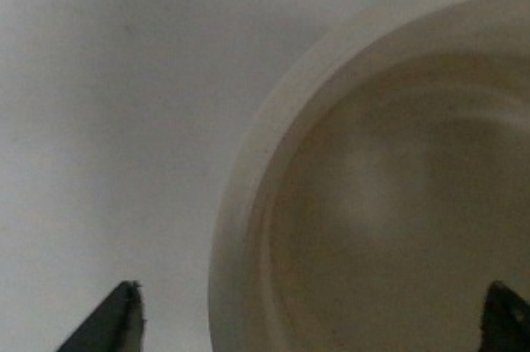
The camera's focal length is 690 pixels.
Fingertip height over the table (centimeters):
7.4
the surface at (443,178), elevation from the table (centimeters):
0.0
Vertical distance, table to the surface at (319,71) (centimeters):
8.3
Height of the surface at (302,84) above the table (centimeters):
8.2
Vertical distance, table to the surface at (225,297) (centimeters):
8.1
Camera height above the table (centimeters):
17.7
